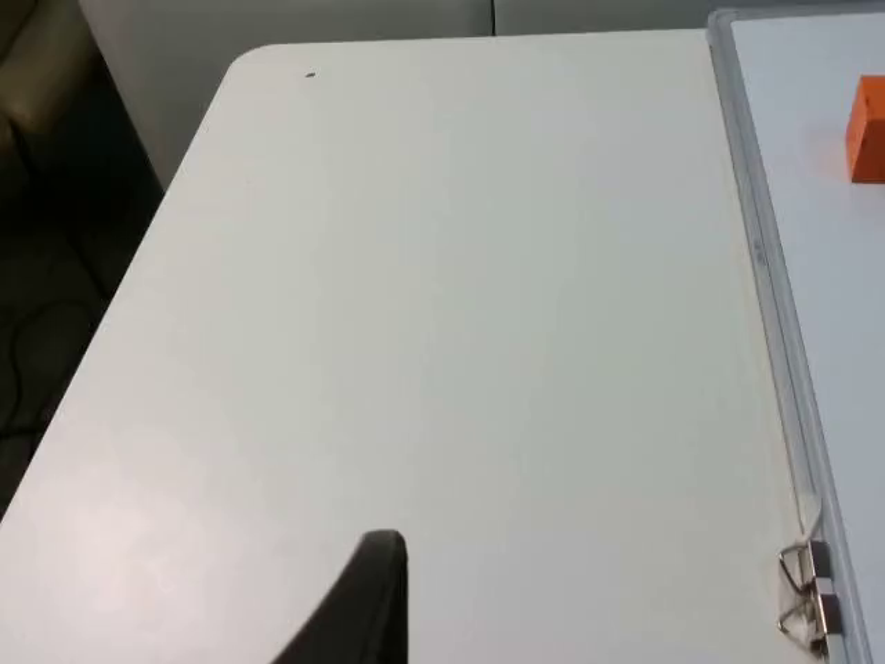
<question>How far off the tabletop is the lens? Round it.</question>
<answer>0.39 m</answer>
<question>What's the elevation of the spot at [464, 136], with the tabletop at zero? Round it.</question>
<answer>0.00 m</answer>
